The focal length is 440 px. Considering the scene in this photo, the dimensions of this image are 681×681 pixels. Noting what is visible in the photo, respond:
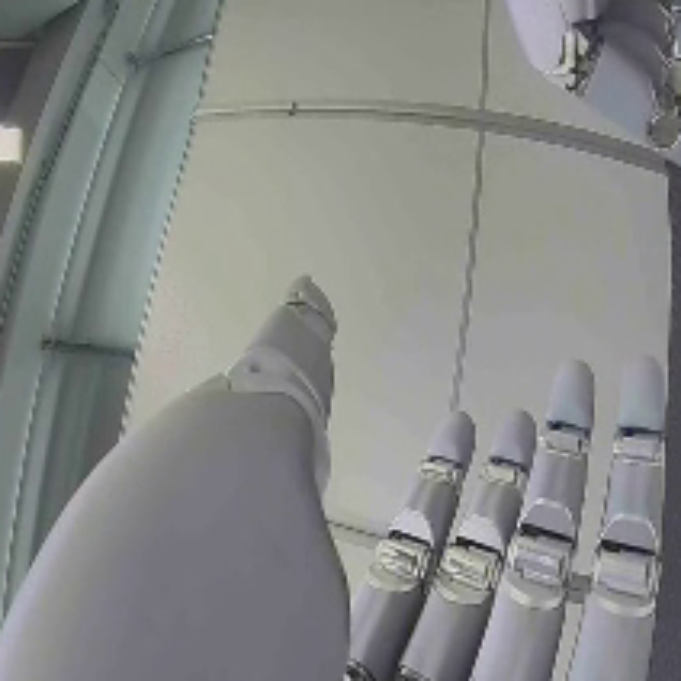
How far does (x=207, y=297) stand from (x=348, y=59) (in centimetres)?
67.8

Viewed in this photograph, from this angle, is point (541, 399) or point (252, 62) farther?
point (252, 62)

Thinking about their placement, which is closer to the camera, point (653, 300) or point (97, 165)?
point (653, 300)

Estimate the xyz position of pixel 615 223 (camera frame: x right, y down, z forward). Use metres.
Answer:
(0.634, -0.238, 0.910)

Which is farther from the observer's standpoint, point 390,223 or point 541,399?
point 390,223

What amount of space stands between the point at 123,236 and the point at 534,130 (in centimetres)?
161.7

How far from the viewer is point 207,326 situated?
115.3 centimetres

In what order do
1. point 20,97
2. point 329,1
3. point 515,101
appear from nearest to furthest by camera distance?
point 515,101
point 329,1
point 20,97

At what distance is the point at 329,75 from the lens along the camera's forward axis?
1198 millimetres

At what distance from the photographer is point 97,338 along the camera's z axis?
1.720 m

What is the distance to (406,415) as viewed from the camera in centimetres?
95.8

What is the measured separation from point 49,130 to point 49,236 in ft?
1.246

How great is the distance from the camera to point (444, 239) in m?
1.012

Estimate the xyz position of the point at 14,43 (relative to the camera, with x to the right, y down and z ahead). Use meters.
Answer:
(-1.526, -1.250, 1.628)

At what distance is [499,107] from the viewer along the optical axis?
1.036m

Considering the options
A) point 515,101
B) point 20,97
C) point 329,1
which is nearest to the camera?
point 515,101

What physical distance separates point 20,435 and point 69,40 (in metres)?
1.450

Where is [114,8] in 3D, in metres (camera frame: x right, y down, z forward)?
(-1.064, -1.372, 1.802)

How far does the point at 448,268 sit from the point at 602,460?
18.63 inches

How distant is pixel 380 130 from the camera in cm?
111.8

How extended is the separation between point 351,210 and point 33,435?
163.2 cm

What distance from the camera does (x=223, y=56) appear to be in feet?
4.406

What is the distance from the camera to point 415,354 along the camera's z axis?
3.213 ft
